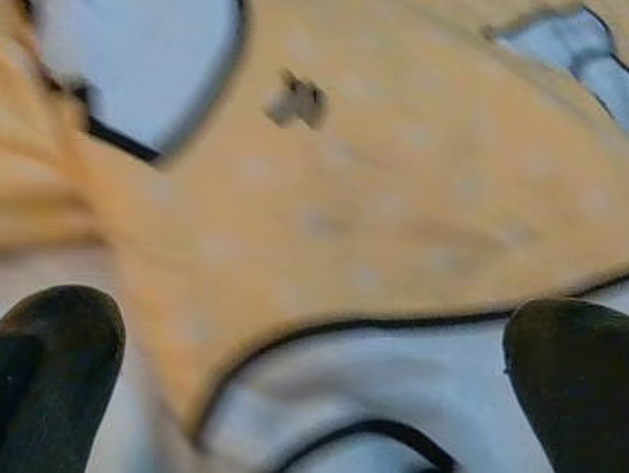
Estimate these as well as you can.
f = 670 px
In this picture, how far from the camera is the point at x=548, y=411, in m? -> 0.096
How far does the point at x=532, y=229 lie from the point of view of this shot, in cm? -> 23.2
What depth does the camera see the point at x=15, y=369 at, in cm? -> 6.8
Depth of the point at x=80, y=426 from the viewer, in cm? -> 8.4
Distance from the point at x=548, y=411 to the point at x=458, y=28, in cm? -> 20.7
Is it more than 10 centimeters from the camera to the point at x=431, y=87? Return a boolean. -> True
